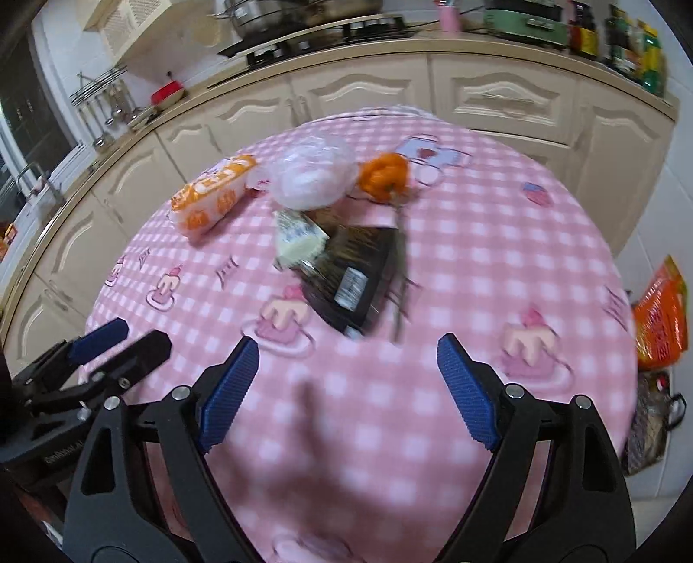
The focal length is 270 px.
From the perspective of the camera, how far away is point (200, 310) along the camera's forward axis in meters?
0.190

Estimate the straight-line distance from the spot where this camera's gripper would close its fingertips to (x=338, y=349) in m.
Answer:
0.022

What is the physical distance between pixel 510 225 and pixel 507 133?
1.992ft

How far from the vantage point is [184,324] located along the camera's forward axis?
184 mm

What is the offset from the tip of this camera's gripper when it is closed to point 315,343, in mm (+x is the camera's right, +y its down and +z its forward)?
(-21, 9, 24)

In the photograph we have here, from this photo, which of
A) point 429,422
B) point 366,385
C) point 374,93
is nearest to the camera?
point 429,422

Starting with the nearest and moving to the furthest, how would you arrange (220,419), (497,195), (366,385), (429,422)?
(220,419) → (429,422) → (366,385) → (497,195)

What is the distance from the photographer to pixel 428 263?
16.9cm

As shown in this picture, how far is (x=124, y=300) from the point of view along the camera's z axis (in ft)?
0.736

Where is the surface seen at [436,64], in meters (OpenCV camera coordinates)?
(0.217, -0.498, 0.493)

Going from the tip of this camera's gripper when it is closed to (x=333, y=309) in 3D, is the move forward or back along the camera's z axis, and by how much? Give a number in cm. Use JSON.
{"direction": "forward", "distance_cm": 2.0}

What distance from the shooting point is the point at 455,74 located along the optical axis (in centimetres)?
49.7

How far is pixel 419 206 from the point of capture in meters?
0.203

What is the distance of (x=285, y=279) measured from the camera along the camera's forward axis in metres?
0.190

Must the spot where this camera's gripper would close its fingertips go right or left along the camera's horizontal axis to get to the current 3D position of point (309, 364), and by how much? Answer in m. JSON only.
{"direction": "left", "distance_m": 0.023}

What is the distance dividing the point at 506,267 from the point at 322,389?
0.441ft

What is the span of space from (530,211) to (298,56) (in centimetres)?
77.9

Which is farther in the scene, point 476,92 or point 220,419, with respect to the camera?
point 476,92

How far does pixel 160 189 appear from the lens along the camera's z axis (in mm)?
1028

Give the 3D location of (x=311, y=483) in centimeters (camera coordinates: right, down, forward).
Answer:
(-1.9, 11.0, 10.1)

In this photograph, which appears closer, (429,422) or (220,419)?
(220,419)

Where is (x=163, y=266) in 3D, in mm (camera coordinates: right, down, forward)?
(-200, 0, 240)

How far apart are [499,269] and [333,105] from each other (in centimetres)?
71.9

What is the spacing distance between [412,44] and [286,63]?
0.357 meters

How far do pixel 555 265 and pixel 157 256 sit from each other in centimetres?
37.9

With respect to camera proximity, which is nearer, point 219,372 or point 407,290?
point 219,372

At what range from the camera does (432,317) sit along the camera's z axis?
14.6cm
